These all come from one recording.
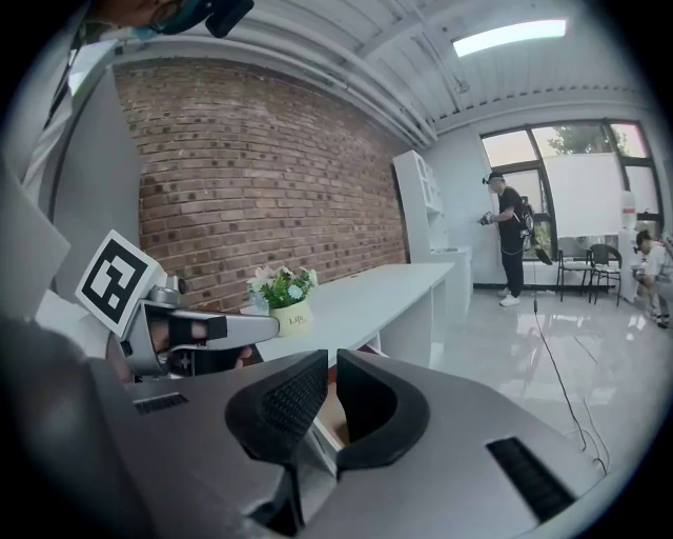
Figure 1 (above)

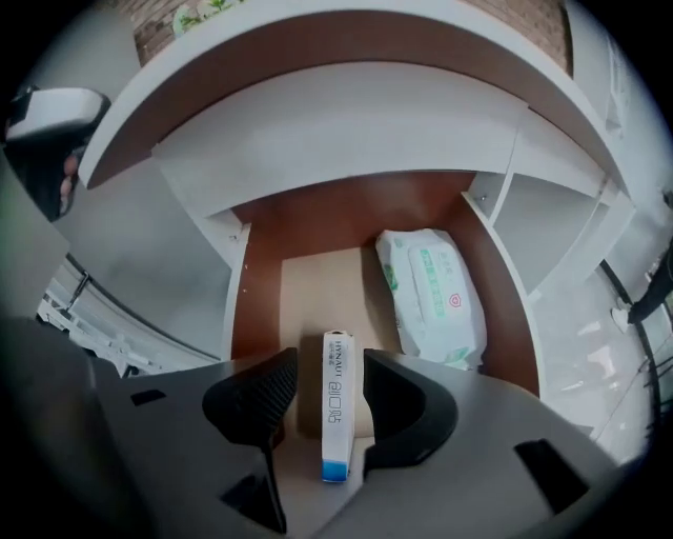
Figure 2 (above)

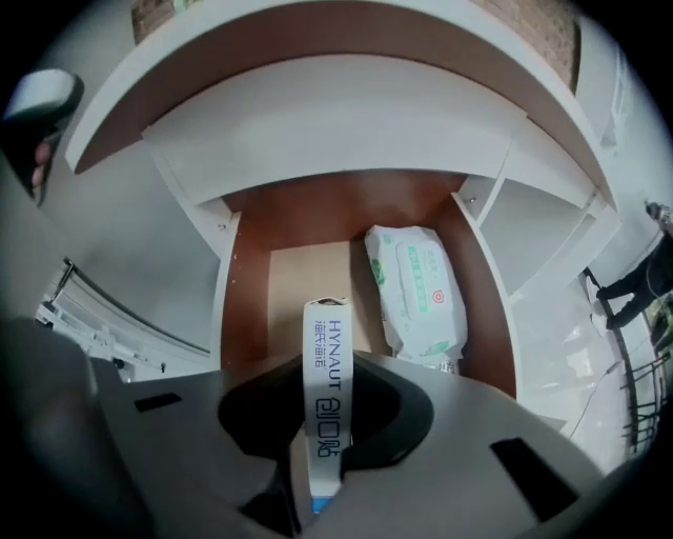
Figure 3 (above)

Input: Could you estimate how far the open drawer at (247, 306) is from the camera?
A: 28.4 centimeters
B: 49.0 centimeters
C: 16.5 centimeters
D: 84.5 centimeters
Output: C: 16.5 centimeters
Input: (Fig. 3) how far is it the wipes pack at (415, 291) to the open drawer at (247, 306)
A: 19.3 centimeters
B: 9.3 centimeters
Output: A: 19.3 centimeters
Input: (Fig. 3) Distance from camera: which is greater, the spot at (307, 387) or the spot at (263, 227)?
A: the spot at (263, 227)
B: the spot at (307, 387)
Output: A: the spot at (263, 227)
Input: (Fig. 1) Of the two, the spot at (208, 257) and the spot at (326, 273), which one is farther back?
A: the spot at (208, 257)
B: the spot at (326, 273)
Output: B: the spot at (326, 273)
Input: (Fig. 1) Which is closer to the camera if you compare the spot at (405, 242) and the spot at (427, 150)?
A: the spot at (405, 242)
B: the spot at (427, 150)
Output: A: the spot at (405, 242)
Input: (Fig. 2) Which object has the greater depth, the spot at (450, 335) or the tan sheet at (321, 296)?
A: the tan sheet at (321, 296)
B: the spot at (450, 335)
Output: A: the tan sheet at (321, 296)
